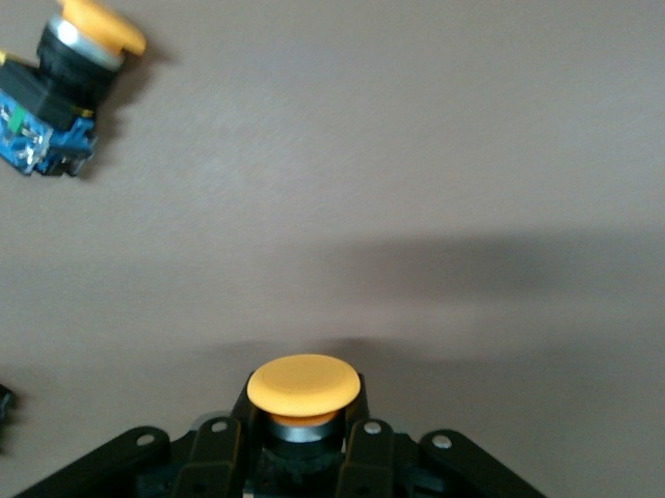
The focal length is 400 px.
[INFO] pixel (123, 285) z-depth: 8.2 inches
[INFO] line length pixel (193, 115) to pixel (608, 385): 9.4 inches
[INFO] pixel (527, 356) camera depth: 7.7 inches
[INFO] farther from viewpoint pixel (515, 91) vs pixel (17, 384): pixel (17, 384)
